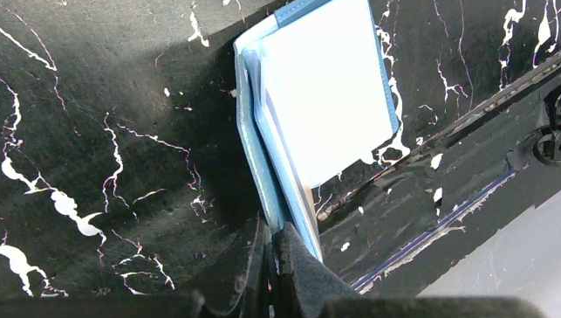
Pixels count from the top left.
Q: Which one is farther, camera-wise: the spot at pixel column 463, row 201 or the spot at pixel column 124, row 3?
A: The spot at pixel column 463, row 201.
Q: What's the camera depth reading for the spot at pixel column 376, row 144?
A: 24.6 cm.
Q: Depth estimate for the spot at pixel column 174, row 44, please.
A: 17.5 cm.
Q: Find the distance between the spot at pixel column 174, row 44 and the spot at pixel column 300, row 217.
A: 9.8 cm.
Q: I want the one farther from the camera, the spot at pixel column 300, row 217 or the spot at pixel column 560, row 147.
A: The spot at pixel column 560, row 147.
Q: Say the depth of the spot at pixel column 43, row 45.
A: 15.2 cm.
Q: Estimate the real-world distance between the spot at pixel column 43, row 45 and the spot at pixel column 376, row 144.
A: 18.7 cm.
